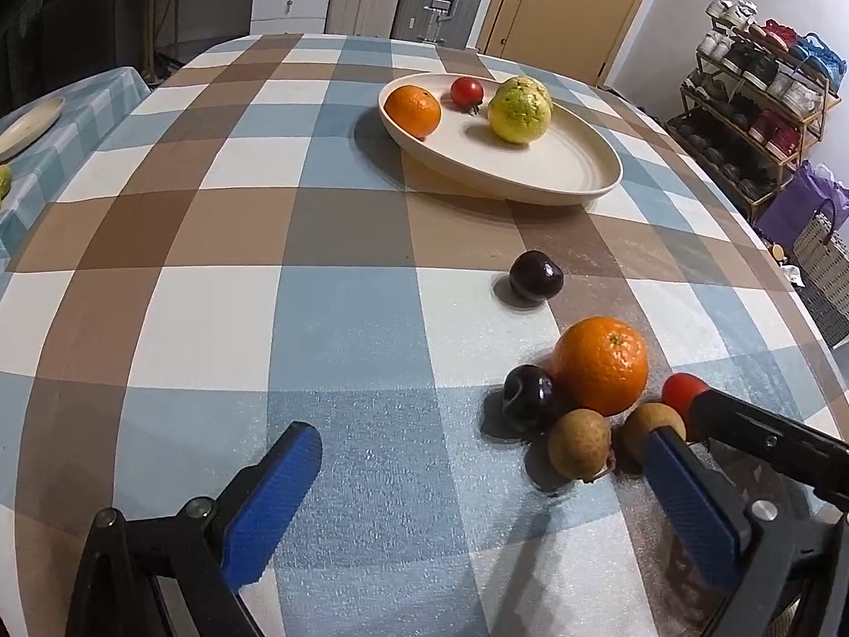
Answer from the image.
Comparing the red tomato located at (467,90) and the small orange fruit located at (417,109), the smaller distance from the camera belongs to the small orange fruit.
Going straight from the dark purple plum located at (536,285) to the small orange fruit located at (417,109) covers 15.3cm.
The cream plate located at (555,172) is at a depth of 28.8cm.
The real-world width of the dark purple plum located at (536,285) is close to 2.6cm.
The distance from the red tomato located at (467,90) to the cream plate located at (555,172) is 11.4cm.
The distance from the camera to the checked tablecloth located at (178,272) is 14.3cm.
